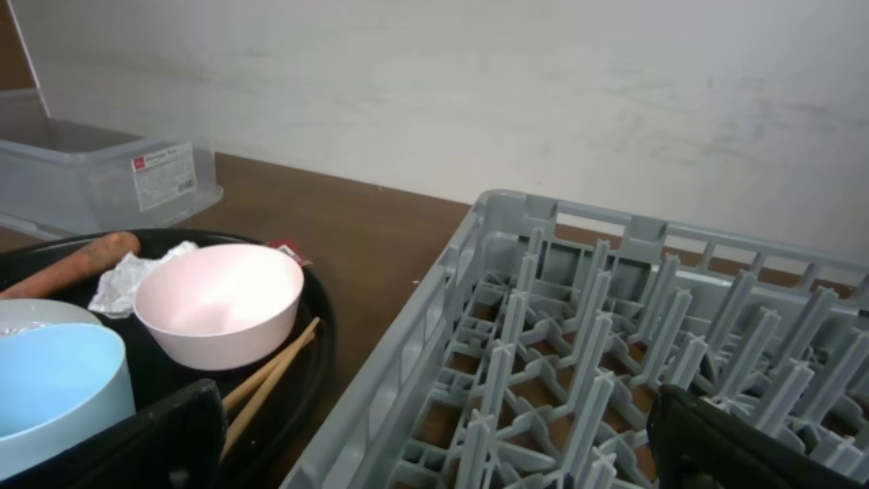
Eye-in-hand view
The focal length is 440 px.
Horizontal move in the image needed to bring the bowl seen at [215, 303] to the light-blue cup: left.
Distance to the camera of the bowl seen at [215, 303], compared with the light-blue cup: farther.
